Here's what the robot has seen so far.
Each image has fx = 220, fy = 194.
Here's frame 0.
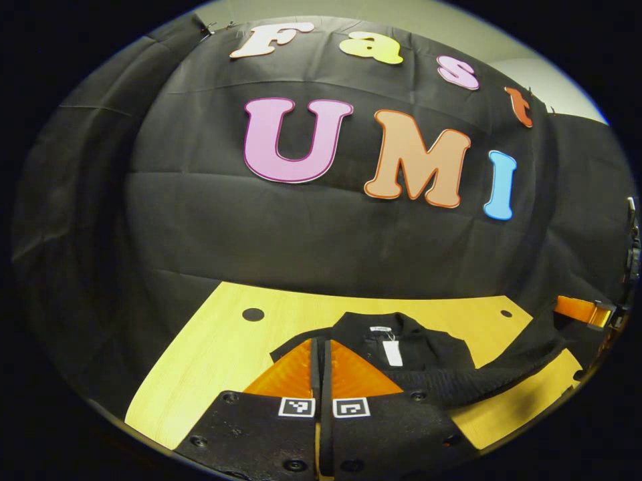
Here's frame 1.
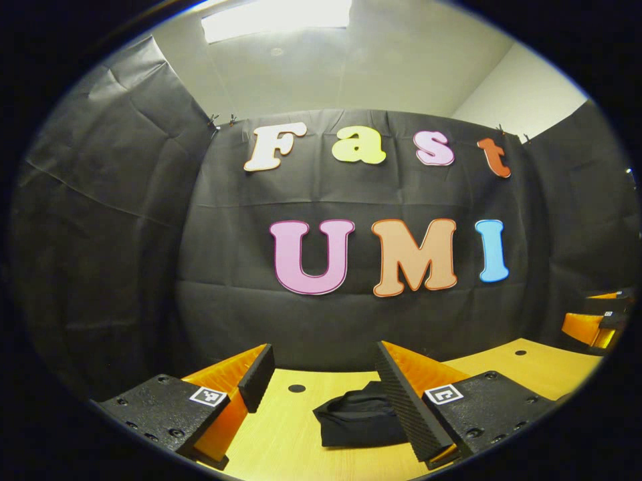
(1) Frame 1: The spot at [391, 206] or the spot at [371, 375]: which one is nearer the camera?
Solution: The spot at [371, 375]
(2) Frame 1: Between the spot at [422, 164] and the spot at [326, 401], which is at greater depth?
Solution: The spot at [422, 164]
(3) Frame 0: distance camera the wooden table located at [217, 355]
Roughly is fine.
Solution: 300 mm
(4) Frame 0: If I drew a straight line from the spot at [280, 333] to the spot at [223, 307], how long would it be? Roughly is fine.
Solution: 164 mm
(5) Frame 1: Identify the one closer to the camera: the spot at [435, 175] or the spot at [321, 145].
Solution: The spot at [435, 175]
